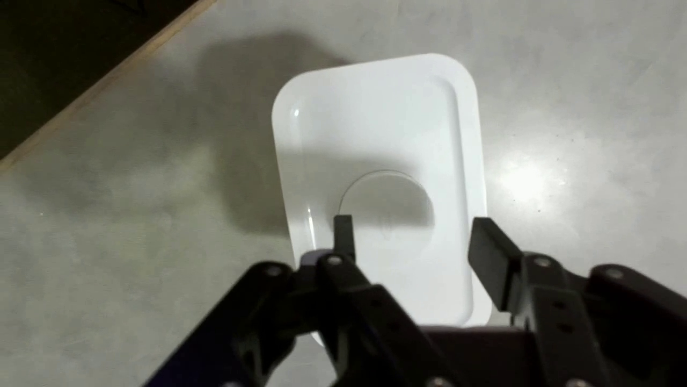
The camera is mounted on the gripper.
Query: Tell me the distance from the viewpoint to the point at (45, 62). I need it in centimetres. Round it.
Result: 117 cm
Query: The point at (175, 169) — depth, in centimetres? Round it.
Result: 38 cm
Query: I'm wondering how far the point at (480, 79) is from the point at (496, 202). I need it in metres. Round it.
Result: 0.12 m
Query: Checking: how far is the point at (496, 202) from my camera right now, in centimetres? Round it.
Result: 38 cm
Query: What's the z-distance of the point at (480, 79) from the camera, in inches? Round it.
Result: 14 in
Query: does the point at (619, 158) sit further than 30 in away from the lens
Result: nope
